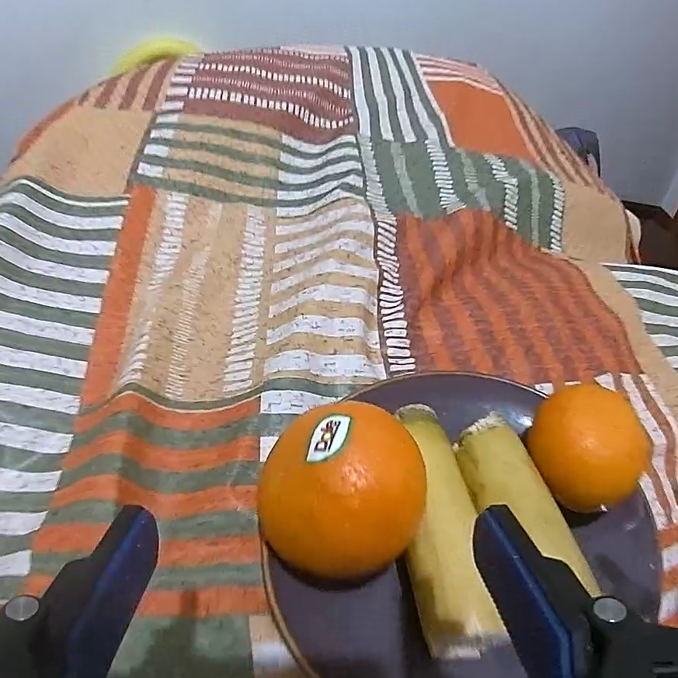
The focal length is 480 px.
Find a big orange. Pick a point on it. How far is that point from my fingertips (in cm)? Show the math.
Where the fingertips would meet: pixel (318, 509), depth ≈ 13.1 cm
Big orange: pixel (339, 502), depth ≈ 15.1 cm
Ahead = object depth − fingertip depth = 15.1 − 13.1 = 2.0 cm
Right of the fingertips ≈ 0.7 cm
Down from the fingertips ≈ 0.3 cm
Straight-line distance = √(ahead² + right² + down²) = √(2.0² + 0.7² + 0.3²) = 2.1 cm
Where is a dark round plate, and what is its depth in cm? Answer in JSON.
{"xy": [356, 642], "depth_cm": 16.4}
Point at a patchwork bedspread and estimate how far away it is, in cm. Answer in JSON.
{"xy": [223, 242], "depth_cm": 32.3}
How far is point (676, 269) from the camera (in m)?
1.52
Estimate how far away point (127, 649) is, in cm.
15.9
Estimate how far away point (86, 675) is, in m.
0.06
